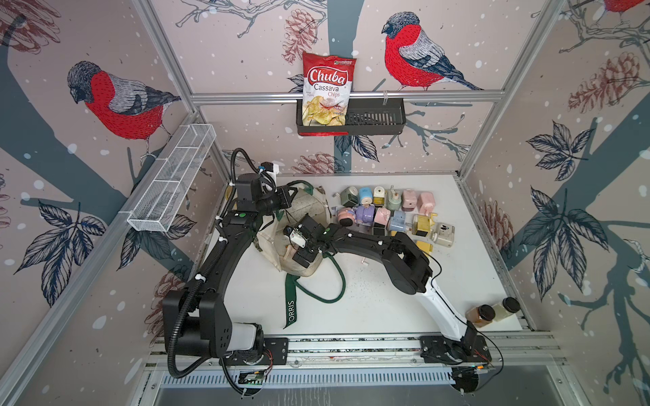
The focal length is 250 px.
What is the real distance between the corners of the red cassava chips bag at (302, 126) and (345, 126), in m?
0.16
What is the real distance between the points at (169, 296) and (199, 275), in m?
0.05
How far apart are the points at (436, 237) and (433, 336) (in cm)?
34.9
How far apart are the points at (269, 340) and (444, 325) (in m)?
0.51
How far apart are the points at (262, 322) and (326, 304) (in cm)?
21.6
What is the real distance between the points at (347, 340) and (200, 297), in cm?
53.1
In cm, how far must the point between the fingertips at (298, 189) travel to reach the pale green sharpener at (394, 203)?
44.3
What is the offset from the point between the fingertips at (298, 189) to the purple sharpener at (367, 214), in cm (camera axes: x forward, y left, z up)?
19.3, -25.8, -9.7
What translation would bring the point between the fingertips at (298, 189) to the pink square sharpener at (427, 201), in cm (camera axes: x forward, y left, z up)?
21.4, -51.1, -4.4
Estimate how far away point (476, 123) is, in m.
1.07
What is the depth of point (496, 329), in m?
0.79
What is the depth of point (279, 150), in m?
1.17
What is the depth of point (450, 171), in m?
1.28
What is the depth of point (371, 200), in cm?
105.2
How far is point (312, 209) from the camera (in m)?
1.05
